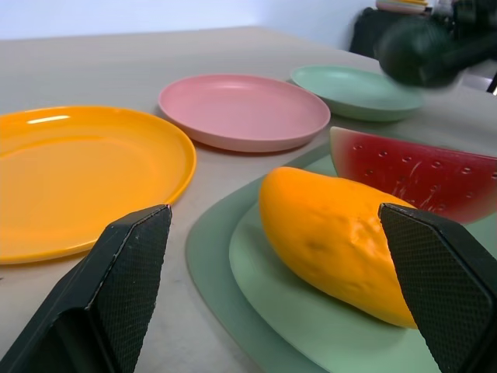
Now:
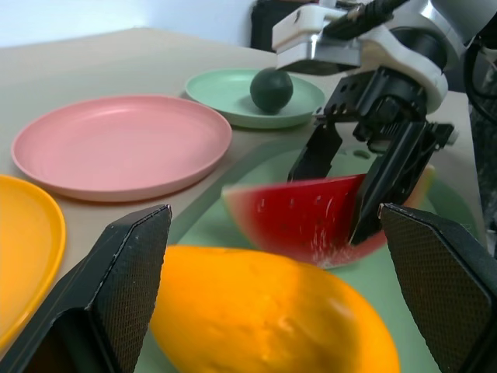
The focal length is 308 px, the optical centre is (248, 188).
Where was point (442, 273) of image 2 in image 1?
on the gripper
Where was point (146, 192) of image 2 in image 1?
[257, 145]
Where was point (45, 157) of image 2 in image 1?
[179, 109]
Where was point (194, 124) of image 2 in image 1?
[297, 105]
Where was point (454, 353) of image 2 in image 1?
on the gripper
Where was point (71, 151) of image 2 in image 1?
[198, 109]
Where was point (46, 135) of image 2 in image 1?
[179, 94]
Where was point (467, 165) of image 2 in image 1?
out of view
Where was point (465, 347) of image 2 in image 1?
on the gripper
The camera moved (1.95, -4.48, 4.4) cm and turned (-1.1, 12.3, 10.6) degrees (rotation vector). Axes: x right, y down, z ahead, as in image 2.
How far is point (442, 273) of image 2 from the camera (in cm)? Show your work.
Match in image 1: it moves with the camera, so can't triangulate
Depth by eye ≈ 7.0 cm
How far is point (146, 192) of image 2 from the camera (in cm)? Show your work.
Match in image 1: (257, 145)
Lens distortion: small
Corrected for the turn = (257, 145) rotated by (1.1, -12.3, -10.6) degrees = (182, 143)
Parallax in y = 143 − 192 = -49 px
Pixels from centre = 143 − 188 = -45 px
Depth = (focal length × move down − pixels from centre × move ahead) / parallax = (308 × (-4.48) − (-45) × 4.4) / (-49) = (-1379.84 − (-198)) / (-49) = -1181.84 / (-49) = 24.1 cm
